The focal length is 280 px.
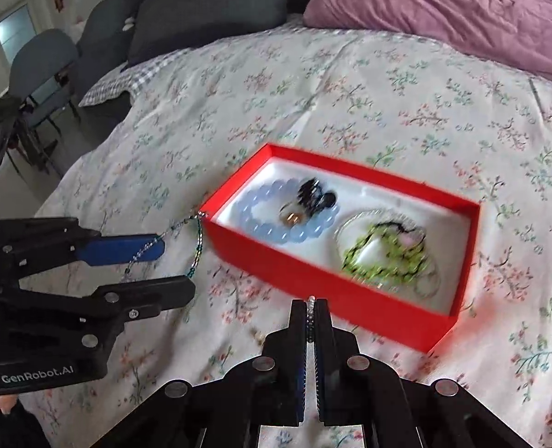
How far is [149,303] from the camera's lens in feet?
0.415

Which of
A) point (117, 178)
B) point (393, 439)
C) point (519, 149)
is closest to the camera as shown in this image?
point (393, 439)

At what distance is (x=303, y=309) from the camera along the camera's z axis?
109mm

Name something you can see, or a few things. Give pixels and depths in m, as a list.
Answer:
- clasp (201, 215): 0.196 m
- bedspread (401, 105): 0.309 m

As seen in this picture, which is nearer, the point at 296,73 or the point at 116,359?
the point at 116,359

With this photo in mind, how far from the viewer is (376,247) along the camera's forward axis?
0.174m

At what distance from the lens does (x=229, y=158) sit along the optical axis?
317 mm

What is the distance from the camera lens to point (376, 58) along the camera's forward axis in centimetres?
35.8

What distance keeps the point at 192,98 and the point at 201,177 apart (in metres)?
0.294

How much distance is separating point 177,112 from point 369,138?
37.7cm

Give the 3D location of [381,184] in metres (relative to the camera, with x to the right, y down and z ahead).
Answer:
(0.076, -0.029, 0.197)

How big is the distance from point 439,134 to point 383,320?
0.768ft

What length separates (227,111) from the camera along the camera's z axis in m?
0.388

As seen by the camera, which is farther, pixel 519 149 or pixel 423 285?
pixel 519 149

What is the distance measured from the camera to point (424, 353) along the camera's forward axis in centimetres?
15.1

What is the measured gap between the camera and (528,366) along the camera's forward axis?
11.6 cm

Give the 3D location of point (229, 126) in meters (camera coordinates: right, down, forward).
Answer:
(-0.065, -0.130, 0.362)

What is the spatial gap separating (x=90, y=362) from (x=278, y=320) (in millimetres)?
136
